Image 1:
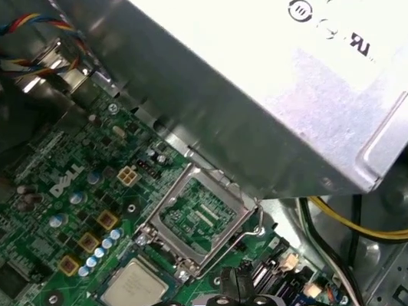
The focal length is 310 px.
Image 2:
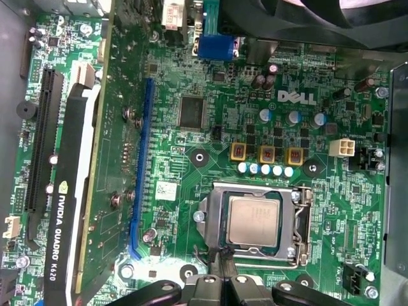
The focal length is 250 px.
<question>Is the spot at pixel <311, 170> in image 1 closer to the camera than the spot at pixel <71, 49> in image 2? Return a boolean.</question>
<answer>true</answer>
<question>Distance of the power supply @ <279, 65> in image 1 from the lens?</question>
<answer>approx. 74 mm</answer>
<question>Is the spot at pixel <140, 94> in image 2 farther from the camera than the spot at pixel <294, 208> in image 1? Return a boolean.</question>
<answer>false</answer>
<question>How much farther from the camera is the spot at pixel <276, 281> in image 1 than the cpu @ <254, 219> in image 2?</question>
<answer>36 mm</answer>
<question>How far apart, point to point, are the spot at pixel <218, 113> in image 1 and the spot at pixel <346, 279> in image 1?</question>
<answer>approx. 160 mm</answer>
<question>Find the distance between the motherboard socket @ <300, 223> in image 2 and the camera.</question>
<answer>approx. 163 mm</answer>
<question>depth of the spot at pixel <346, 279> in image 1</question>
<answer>approx. 193 mm</answer>
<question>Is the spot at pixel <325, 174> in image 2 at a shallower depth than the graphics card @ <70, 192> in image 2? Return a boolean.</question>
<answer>false</answer>
